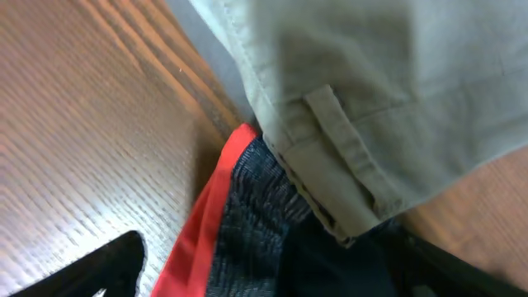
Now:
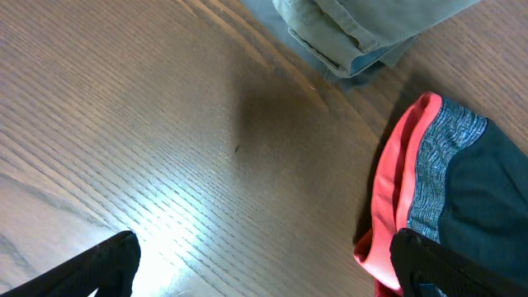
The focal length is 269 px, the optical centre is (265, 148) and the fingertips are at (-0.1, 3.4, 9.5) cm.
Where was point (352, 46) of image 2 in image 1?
[363, 205]
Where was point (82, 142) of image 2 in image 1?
out of view
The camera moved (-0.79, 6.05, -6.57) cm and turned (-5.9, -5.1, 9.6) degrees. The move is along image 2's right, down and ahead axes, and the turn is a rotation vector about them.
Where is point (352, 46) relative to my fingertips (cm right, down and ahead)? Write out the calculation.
In image 1: (363, 205)
Lens distortion: small
Corrected for the turn = (363, 205) rotated by (5.9, 5.1, -9.6) degrees = (396, 159)
Shift in y = 159 − 46 = 113 px
Pixels from centre = 159 − 148 = 11 px
Depth = (focal length × move down − pixels from centre × move ahead) / shift = (269 × 6.05 − 11 × (-6.57)) / 113 = (1627.45 − (-72.27)) / 113 = 1699.72 / 113 = 15.0 cm
Right of the camera = (x − centre x) × depth / focal length = (352 − 265) × 15.0 / 269 = 4.9 cm
Down from the camera = (y − centre y) × depth / focal length = (46 − 148) × 15.0 / 269 = -5.7 cm
Offset = (right, down, depth) − fingertips = (4.9, -5.7, 15.0) − (-0.1, 3.4, 9.5) = (5.0, -9.1, 5.5) cm
If I closed now, would that point be between the fingertips? no
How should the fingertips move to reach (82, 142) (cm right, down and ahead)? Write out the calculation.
In image 1: out of view, so can't triangulate
Depth by eye ≈ 21.4 cm
Right of the camera = (x − centre x) × depth / focal length = (82 − 265) × 21.4 / 269 = -14.6 cm
Down from the camera = (y − centre y) × depth / focal length = (142 − 148) × 21.4 / 269 = -0.5 cm
Offset = (right, down, depth) − fingertips = (-14.6, -0.5, 21.4) − (-0.1, 3.4, 9.5) = (-14.5, -3.9, 11.9) cm
If I closed now, would that point be between the fingertips? no
